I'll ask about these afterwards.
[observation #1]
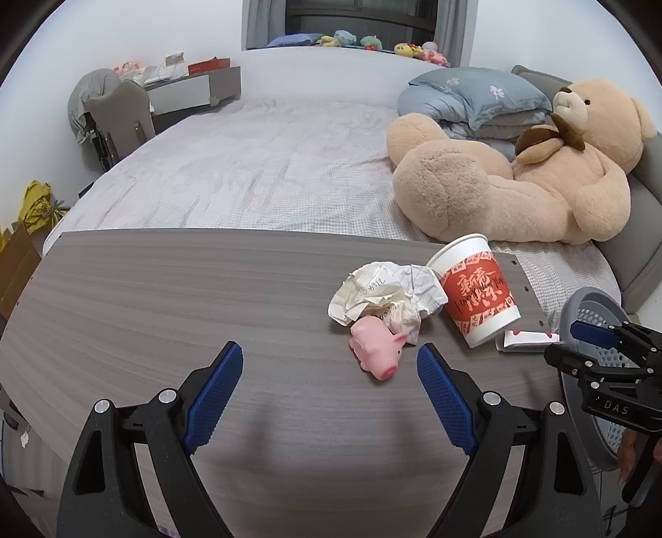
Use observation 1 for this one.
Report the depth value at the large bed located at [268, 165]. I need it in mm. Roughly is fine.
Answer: 623
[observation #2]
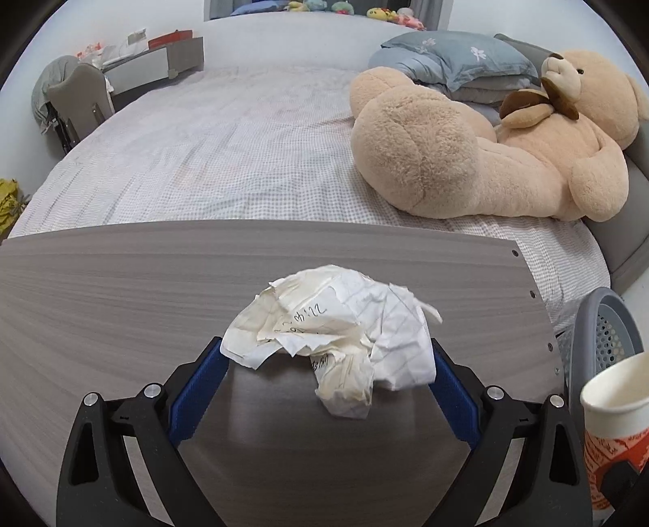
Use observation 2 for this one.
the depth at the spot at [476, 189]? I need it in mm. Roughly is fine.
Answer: 285
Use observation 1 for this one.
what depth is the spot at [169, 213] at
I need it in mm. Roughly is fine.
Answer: 464
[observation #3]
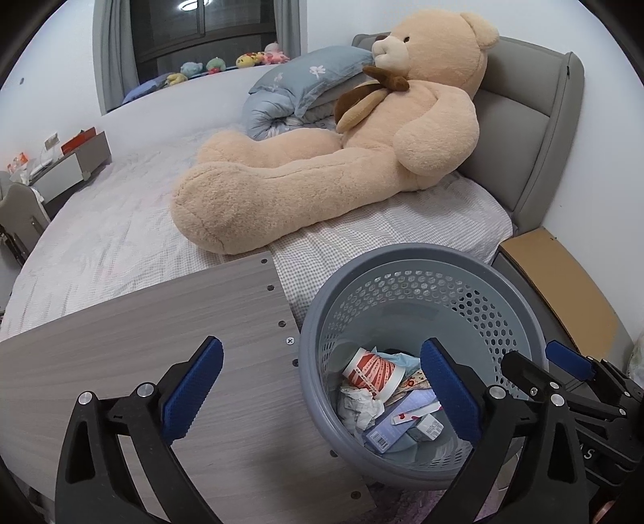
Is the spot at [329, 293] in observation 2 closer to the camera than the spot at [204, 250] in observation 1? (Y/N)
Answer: Y
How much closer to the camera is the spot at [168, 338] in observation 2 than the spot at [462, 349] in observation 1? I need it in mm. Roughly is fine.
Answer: 76
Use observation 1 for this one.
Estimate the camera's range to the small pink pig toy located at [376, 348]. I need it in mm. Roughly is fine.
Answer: 164
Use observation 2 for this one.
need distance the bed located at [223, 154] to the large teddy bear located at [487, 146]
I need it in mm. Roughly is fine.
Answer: 472
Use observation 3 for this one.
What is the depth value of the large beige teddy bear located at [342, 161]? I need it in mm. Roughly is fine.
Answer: 506
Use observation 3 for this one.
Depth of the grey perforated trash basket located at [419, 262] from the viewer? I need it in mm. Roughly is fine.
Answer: 293
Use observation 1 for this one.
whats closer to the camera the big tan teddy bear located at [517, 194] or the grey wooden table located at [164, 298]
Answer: grey wooden table
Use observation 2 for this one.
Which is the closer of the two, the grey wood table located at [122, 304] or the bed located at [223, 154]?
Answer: grey wood table
